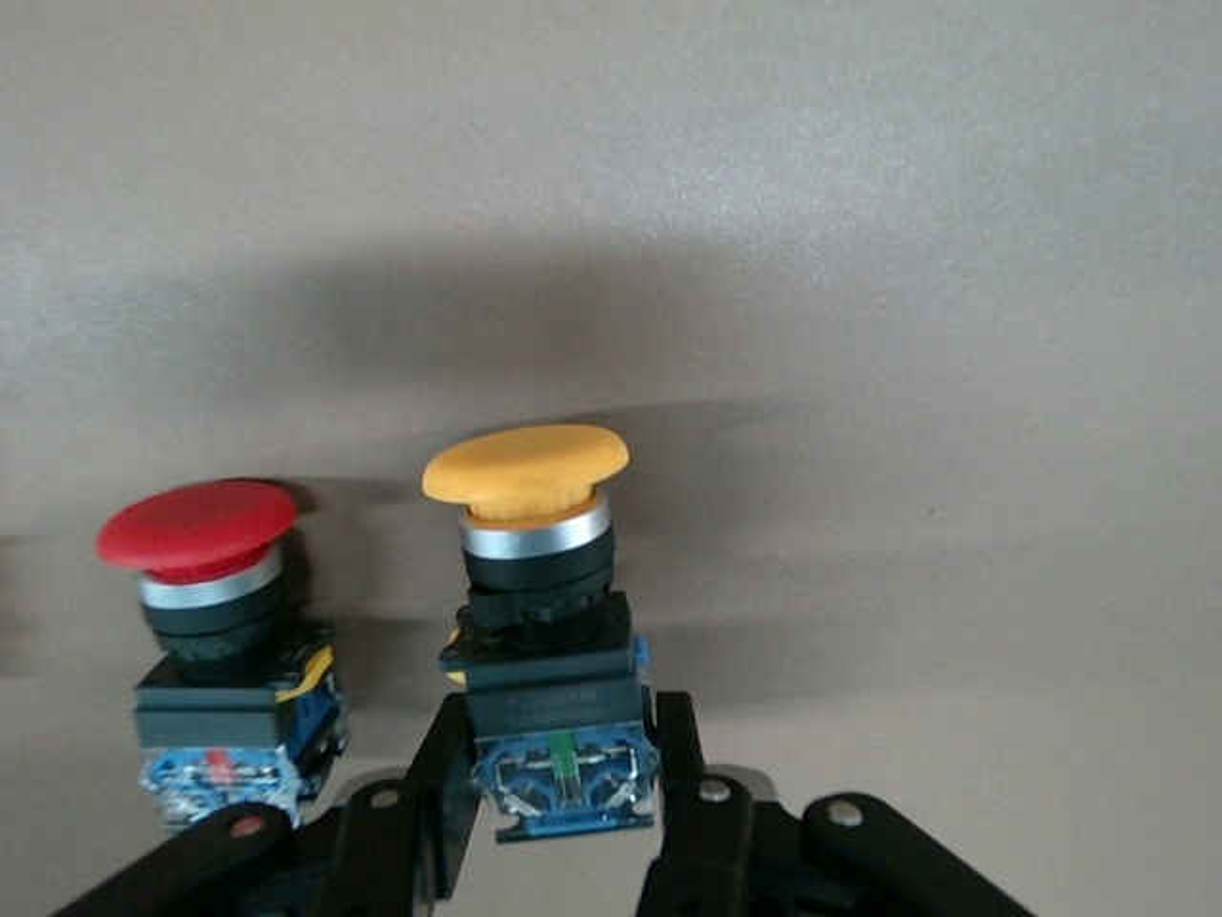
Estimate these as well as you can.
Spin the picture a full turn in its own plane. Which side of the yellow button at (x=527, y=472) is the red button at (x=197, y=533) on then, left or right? Left.
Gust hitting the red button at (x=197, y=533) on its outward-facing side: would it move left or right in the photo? Right.
